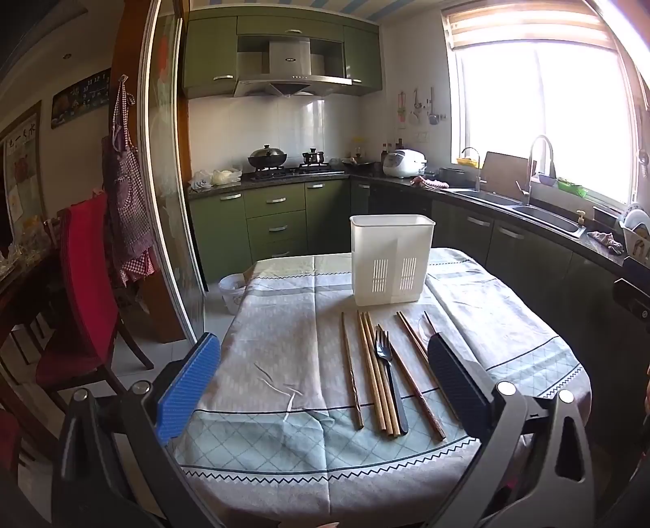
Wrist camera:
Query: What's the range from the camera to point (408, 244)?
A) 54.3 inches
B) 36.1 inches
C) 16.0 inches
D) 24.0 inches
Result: C
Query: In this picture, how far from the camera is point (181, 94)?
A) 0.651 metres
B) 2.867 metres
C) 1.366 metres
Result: C
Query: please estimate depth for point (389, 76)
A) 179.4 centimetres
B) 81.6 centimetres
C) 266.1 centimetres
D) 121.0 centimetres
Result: A
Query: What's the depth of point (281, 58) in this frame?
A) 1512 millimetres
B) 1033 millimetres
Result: A
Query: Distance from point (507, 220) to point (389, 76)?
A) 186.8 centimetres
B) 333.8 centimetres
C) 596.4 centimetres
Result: A
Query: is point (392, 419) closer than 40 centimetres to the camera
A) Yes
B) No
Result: A
